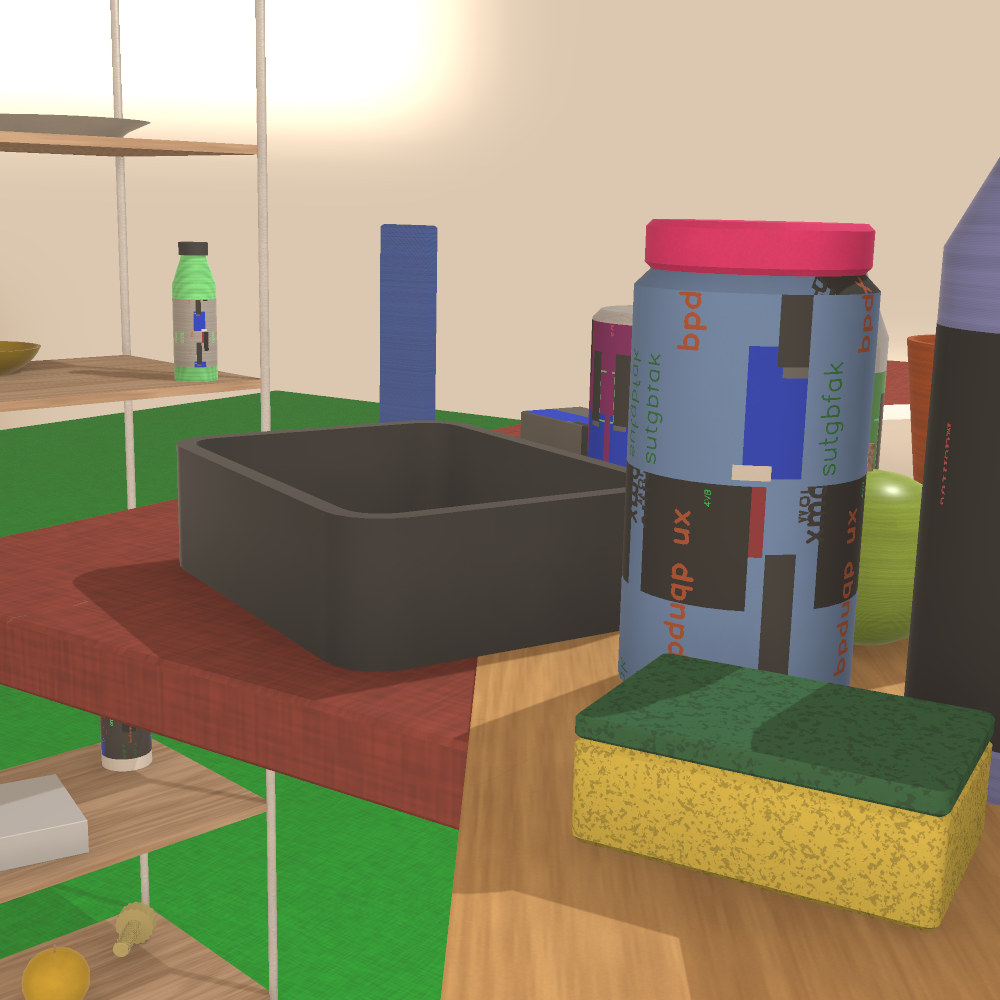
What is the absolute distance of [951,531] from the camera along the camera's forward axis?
37.7cm

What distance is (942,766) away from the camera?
1.033 feet

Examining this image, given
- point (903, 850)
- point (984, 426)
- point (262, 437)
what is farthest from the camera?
point (262, 437)

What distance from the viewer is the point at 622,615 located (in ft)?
1.48

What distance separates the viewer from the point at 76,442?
206.92 inches

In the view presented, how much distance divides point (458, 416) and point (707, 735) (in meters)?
5.80

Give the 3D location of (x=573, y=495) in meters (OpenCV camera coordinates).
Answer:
(0.027, -0.002, 0.505)

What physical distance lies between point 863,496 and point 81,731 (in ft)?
7.25

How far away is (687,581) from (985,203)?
136 millimetres

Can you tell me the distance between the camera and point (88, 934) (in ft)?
5.72

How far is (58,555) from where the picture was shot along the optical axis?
0.62 m

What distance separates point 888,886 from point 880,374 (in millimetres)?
344

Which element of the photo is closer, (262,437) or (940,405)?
(940,405)

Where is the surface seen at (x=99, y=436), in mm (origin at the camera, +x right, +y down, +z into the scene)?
(-1562, -248, 5398)

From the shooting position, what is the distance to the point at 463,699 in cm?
45.1

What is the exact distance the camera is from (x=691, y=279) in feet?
1.33

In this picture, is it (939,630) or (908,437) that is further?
(908,437)
